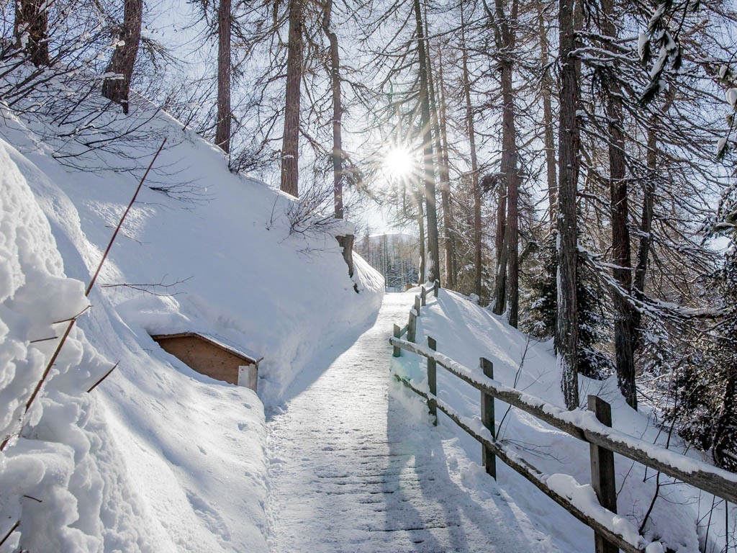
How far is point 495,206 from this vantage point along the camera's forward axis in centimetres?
1794

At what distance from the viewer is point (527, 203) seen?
1755 centimetres

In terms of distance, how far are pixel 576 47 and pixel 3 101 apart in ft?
28.7

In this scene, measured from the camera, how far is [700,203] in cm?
798

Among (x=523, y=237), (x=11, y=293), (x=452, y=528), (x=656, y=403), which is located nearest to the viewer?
(x=11, y=293)

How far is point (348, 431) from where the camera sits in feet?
16.5

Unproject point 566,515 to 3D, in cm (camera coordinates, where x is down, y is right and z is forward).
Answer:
(218, 181, 363)

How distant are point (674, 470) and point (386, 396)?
14.1ft

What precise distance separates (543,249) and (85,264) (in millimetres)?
14201

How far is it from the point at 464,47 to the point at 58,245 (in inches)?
338

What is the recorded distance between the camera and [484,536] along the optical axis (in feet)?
10.3

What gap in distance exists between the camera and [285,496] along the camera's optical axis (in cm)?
368

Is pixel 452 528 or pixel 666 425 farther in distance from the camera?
pixel 666 425

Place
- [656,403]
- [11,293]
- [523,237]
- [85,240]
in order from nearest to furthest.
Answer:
[11,293] < [85,240] < [656,403] < [523,237]

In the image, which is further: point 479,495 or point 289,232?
point 289,232

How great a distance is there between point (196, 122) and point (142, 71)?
1.88 m

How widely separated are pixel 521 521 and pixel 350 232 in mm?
10546

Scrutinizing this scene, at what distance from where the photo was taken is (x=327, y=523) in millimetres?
3332

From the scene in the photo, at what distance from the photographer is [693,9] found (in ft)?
10.3

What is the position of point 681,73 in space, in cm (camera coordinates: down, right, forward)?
(-236, 364, 464)

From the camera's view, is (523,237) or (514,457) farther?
(523,237)

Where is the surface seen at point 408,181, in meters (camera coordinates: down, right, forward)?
(-4.90, 2.07, 20.64)

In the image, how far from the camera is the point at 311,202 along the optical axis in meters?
11.2
